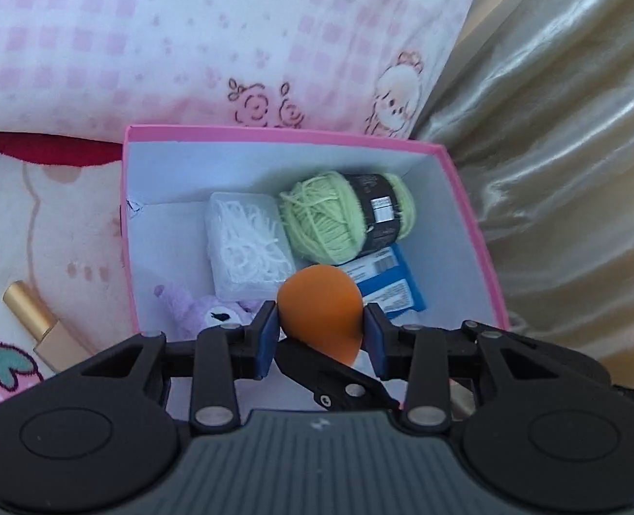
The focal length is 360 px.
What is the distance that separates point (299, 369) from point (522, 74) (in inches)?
21.89

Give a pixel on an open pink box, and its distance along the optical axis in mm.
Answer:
(277, 138), 241 mm

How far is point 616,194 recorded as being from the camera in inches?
16.20

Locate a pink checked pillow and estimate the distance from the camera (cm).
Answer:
(170, 24), 21.1 cm

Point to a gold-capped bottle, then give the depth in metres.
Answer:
(41, 320), 0.198 metres

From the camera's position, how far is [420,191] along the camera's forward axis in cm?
35.4

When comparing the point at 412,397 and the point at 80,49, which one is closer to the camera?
the point at 412,397

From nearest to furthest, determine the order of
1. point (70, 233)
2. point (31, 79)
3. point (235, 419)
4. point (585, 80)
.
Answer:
point (235, 419) < point (31, 79) < point (70, 233) < point (585, 80)

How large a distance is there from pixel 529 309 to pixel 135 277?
2.005 feet

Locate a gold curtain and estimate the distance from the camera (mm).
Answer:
(582, 144), 405 mm

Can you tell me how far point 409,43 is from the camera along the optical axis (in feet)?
1.096

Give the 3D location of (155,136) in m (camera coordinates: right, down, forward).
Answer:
(-0.099, -0.072, 0.197)

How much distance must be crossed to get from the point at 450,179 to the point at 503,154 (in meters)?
0.284

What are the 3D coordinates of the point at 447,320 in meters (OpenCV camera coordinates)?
(0.130, 0.064, 0.343)

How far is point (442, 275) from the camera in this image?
34.4 cm

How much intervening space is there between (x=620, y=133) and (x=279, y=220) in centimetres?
50.2

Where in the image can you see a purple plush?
(213,315)

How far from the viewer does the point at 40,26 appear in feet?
0.477

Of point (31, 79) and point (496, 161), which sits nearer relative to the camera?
point (31, 79)

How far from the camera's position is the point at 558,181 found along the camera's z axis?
480mm

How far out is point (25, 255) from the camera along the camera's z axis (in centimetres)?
21.3

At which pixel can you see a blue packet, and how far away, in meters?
(392, 289), 0.344 meters

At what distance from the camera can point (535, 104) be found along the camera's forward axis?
1.564 feet
